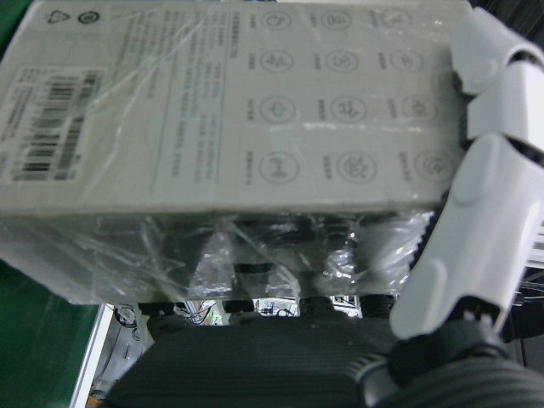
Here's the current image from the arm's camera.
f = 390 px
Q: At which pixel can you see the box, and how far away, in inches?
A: <255, 110>, 6.5 in
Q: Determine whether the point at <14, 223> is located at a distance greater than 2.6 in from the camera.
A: yep
